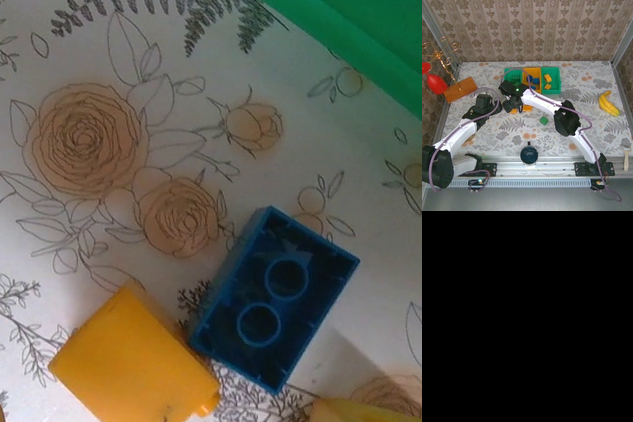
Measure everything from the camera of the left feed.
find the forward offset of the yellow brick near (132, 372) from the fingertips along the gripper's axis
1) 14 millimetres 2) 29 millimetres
2

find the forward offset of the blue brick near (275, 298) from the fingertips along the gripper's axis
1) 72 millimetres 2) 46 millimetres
2

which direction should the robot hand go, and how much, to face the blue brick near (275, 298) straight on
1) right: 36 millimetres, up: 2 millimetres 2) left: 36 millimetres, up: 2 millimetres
1

